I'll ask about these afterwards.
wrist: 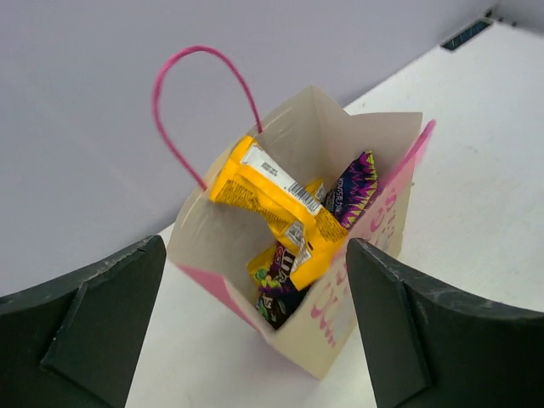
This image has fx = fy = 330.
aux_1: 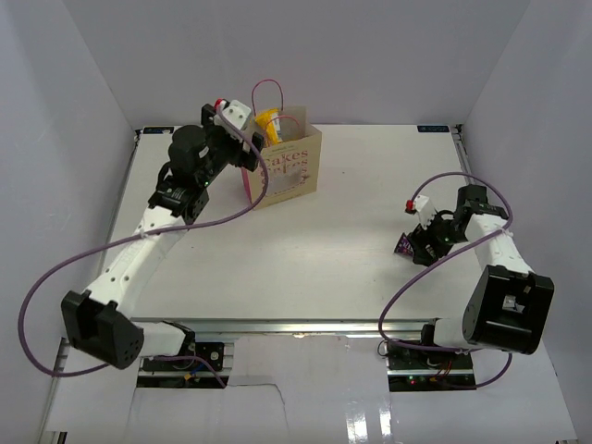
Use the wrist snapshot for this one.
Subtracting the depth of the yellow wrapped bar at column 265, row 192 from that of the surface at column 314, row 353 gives 44 millimeters.
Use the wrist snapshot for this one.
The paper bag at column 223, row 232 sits 319 millimeters from the camera.
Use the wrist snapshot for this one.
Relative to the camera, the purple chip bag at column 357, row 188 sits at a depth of 320 millimeters.
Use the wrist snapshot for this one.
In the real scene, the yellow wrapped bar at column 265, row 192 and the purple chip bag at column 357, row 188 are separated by 99 millimeters, point to point.
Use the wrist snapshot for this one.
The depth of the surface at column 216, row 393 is 442 millimeters.
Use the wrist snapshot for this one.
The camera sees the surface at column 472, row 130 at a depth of 543 millimeters.
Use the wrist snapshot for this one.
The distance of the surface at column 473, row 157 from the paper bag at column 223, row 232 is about 427 millimeters.
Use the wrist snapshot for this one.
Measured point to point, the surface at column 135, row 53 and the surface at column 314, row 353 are 411 millimeters apart.
